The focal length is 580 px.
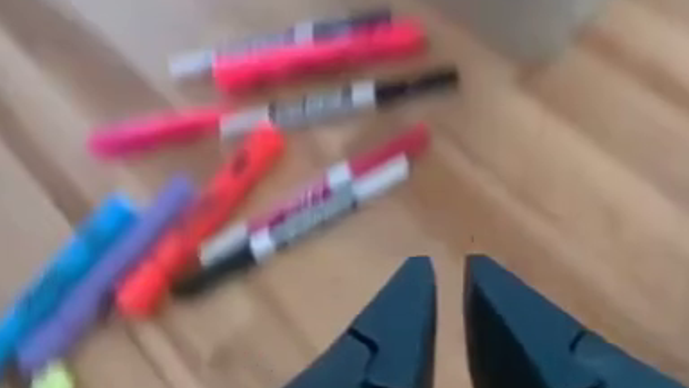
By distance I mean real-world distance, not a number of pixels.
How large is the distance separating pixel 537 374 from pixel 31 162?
36.5 cm

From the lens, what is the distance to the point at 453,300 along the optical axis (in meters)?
0.281

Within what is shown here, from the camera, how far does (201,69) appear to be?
359mm

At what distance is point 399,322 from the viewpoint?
77mm

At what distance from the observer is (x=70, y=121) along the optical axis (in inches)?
14.42

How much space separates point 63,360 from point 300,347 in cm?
12.5

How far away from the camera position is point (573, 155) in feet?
0.956

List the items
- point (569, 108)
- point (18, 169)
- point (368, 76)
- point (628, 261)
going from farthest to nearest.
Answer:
point (18, 169), point (368, 76), point (569, 108), point (628, 261)

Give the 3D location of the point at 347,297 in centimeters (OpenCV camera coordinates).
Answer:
(0.2, 5.1, 29.2)

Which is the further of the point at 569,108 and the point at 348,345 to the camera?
the point at 569,108

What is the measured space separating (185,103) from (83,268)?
0.108 metres

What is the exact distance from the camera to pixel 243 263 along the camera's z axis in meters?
0.302

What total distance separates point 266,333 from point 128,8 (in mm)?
235

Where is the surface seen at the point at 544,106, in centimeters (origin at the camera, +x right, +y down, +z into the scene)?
(10.8, -4.7, 30.4)

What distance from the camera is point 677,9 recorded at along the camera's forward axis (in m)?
0.306

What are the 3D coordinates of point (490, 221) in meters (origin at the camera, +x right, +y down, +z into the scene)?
(0.075, 0.014, 0.289)

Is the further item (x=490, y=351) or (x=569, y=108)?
(x=569, y=108)

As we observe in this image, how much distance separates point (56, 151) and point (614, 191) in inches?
12.50

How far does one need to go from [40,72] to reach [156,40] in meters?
0.078

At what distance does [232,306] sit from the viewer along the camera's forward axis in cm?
30.4

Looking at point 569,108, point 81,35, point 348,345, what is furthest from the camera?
point 81,35

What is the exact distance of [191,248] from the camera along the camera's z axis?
30.9 centimetres

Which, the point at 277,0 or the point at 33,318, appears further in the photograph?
the point at 277,0
